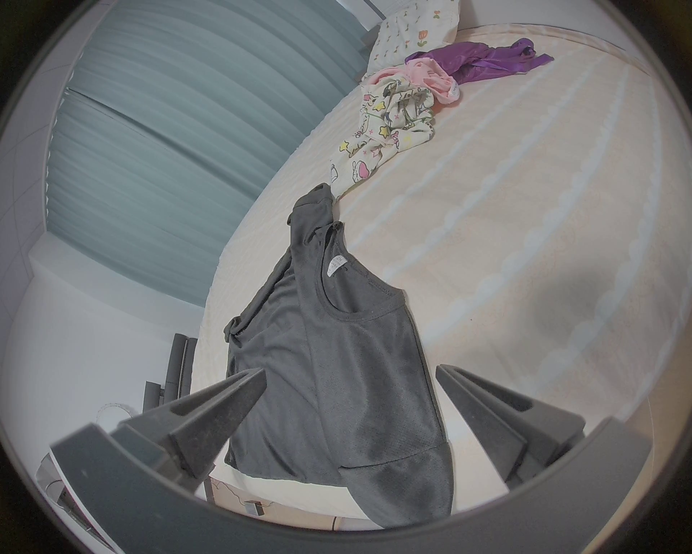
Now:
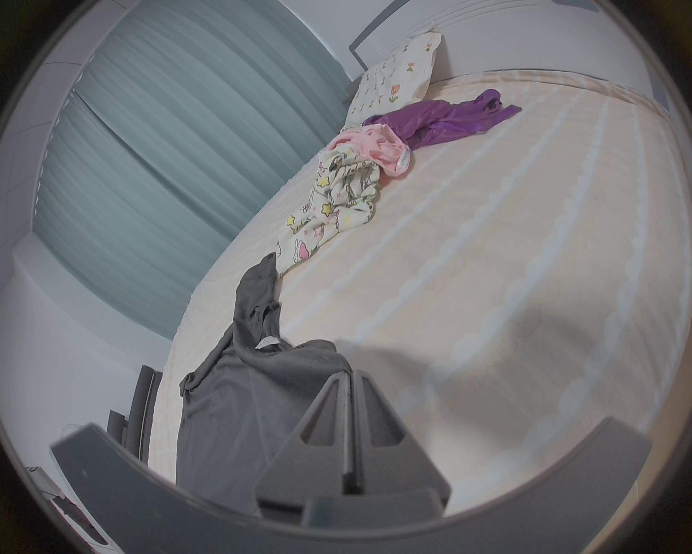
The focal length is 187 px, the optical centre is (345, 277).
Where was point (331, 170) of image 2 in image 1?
[385, 96]
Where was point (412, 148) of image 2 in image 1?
[458, 83]
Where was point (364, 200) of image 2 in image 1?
[423, 121]
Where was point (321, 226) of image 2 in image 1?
[378, 148]
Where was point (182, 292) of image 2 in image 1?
[208, 258]
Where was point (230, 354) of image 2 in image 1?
[285, 284]
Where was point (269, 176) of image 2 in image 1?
[288, 131]
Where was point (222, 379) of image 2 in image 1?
[279, 309]
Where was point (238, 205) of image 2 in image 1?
[258, 163]
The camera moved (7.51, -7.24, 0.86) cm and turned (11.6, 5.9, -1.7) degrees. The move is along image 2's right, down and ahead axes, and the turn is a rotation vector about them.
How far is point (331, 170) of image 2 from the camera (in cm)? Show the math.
Same point in image 1: (385, 96)
Lens distortion: too large to triangulate
Depth ≈ 29.9 cm
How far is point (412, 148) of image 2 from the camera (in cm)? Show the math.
Same point in image 1: (458, 83)
Lens distortion: too large to triangulate
Depth ≈ 32.7 cm
